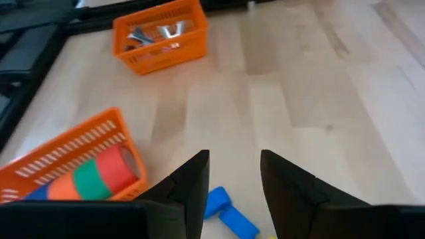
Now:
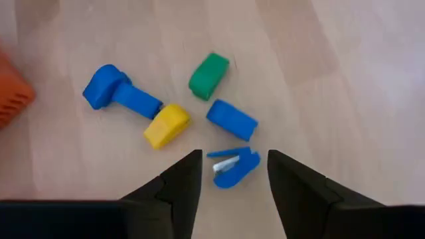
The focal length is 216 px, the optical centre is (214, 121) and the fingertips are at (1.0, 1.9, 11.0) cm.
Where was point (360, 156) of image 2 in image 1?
out of view
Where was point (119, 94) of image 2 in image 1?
[227, 215]
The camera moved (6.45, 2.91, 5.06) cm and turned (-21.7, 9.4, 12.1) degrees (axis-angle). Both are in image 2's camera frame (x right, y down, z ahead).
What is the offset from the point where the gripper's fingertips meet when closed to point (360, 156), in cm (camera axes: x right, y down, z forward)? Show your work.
Same point in image 1: out of view, so can't triangulate
Depth by eye ≈ 17.3 cm
Right of the camera = (x - centre x) × depth / focal length = (360 - 214) × 17.3 / 216 = 11.7 cm
Down from the camera = (y - centre y) × depth / focal length = (156 - 121) × 17.3 / 216 = 2.8 cm
From the fingertips = (right, down, depth) - fingertips = (11.7, 2.8, 17.3) - (1.0, 1.9, 11.0) = (10.7, 0.9, 6.3) cm
Is that point where the fingertips would close? no
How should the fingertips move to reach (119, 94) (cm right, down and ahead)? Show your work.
Same point in image 1: (227, 215)
Lens distortion: small
Corrected for the turn = (227, 215) rotated by (21.7, -9.4, -12.1) degrees = (201, 127)
Parallax in x = 201 - 119 = 82 px
Pixels from centre = 201 - 214 = -13 px
Depth = (focal length × move right - pixels from centre × move ahead) / parallax = (216 × 6.45 - (-13) × 5.06) / 82 = (1393.2 - (-65.78)) / 82 = 1458.98 / 82 = 17.8 cm
Right of the camera = (x - centre x) × depth / focal length = (119 - 214) × 17.8 / 216 = -7.8 cm
Down from the camera = (y - centre y) × depth / focal length = (94 - 121) × 17.8 / 216 = -2.2 cm
From the fingertips = (right, down, depth) - fingertips = (-7.8, -2.2, 17.8) - (1.0, 1.9, 11.0) = (-8.8, -4.1, 6.8) cm
Is that point where the fingertips would close? no
